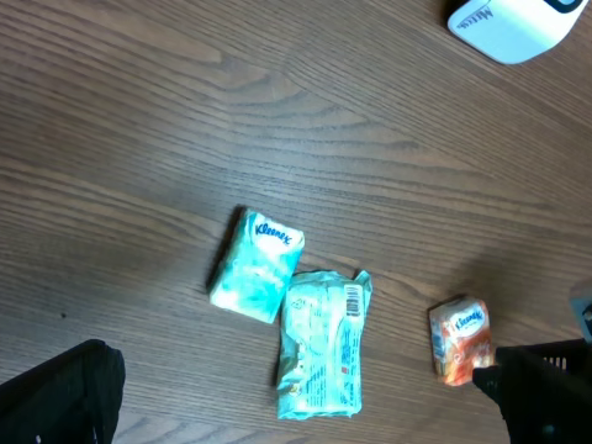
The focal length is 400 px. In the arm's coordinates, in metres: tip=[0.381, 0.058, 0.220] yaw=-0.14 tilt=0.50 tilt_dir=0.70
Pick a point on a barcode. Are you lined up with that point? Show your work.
Barcode: pixel (352, 290)
Going straight down, the gripper lands at: (203, 239)
Gap right in the picture ≈ 0.117 m
Gap up in the picture ≈ -0.043 m
Picture right, in the arm's axes = (cos(yaw), sin(yaw)) = (cos(-0.14), sin(-0.14)) = (0.990, -0.140)
Picture up, in the arm's axes = (-sin(yaw), cos(yaw)) = (0.140, 0.990)
Move = gap right × picture right + gap up × picture up = 0.117 × (0.990, -0.140) + (-0.043) × (0.140, 0.990) = (0.110, -0.059) m
Goal = tip + move = (0.381, 0.058) + (0.110, -0.059) = (0.491, -0.001) m
Length of the move = √(0.110² + (-0.059)²) = 0.125 m
Lined up (within 0.02 m)? 0.125 ≥ 0.02, so no
